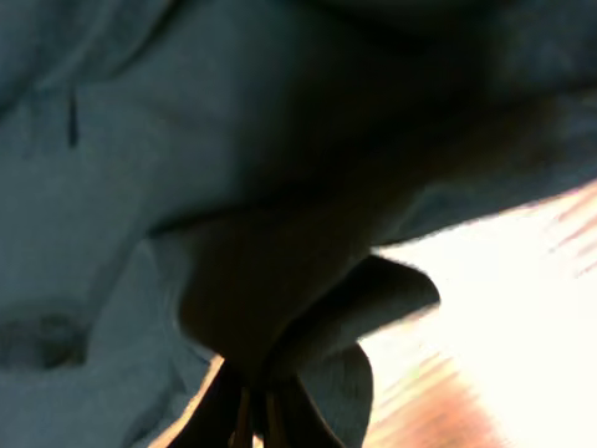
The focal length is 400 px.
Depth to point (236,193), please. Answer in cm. 17.4 cm
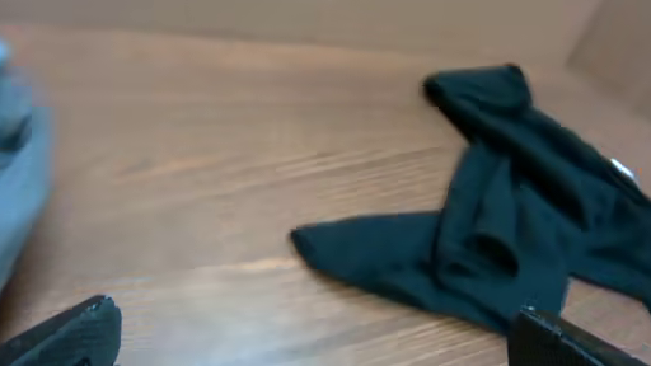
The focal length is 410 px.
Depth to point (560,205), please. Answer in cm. 48.8 cm
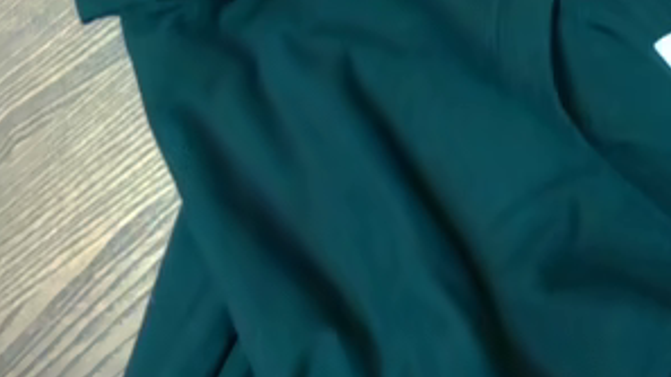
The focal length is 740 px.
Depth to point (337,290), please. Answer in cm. 32.6 cm
